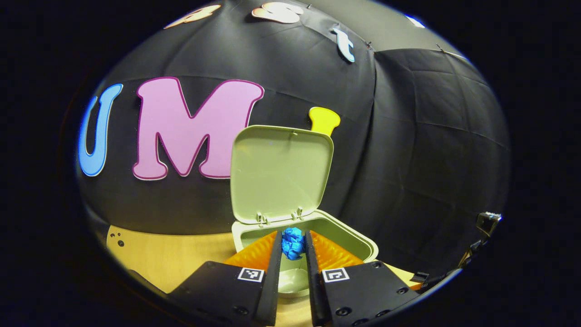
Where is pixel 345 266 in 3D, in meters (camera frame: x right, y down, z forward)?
(0.035, 0.070, 0.068)

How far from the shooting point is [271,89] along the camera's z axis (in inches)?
14.02

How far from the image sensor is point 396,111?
0.528 metres

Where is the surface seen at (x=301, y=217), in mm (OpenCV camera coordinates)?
(23, 117, 299)

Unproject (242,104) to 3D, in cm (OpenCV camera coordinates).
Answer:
(-12.7, -19.5, 33.2)

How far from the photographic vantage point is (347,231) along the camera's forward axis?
0.824 feet

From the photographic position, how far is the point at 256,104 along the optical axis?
0.354m

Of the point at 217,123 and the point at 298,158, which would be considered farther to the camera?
the point at 217,123

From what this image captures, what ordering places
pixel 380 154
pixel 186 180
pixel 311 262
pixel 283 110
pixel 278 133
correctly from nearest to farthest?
pixel 311 262 < pixel 278 133 < pixel 186 180 < pixel 283 110 < pixel 380 154

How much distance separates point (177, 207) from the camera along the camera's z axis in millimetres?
336

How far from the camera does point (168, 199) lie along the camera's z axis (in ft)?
1.024

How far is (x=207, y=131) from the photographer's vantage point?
1.025ft

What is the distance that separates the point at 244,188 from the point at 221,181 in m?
0.194

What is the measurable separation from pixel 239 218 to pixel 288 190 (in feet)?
0.358

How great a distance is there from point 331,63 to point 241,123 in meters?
0.452

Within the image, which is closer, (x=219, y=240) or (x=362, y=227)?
(x=219, y=240)

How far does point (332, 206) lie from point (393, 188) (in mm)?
334

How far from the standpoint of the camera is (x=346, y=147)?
62.7 centimetres

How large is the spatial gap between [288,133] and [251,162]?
8.1cm

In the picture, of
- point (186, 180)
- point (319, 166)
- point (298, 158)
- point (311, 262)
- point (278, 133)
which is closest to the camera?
point (311, 262)

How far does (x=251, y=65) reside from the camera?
291 mm

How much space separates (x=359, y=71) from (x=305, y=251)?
82.4 centimetres
